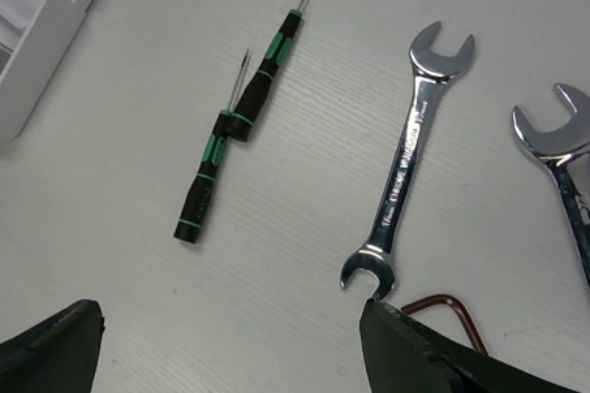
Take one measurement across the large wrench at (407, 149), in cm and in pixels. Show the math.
Actual size ≈ 14.1 cm
Edge pixels: (366, 270), (440, 56)
Apparent size = √((440 - 366)² + (270 - 56)²) = 226 px
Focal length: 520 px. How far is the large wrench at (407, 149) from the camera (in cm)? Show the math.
Depth = focal length · actual size / apparent size = 520 · 14.1 / 226 = 32.4 cm
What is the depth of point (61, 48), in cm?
42.7
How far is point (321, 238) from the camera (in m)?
0.34
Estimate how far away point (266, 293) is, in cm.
34.6
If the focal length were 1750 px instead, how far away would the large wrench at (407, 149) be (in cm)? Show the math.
Depth = focal length · actual size / apparent size = 1750 · 14.1 / 226 = 109.2 cm
